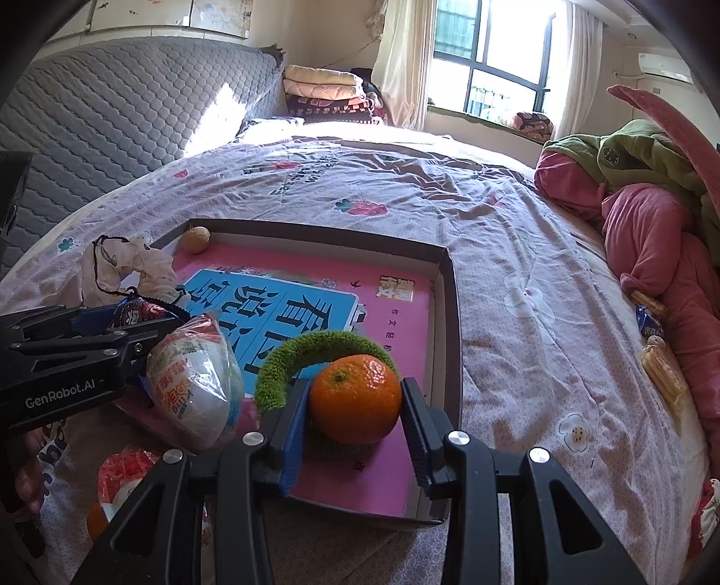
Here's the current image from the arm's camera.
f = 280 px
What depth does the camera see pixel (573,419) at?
Approximately 14.6 centimeters.
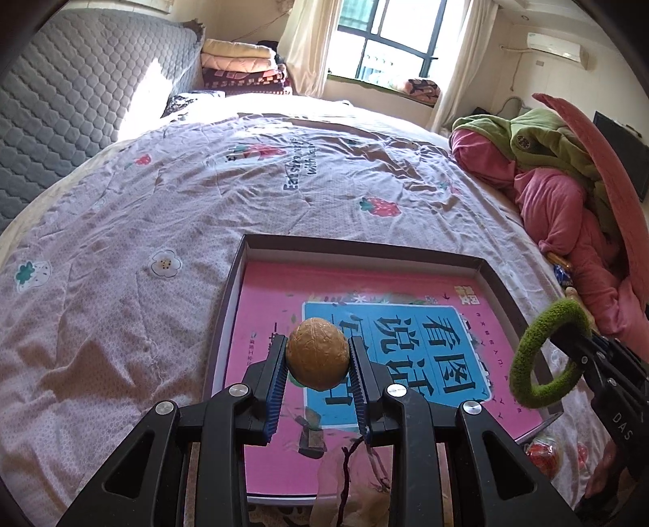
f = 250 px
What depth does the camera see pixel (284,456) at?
Approximately 12.9 centimeters.
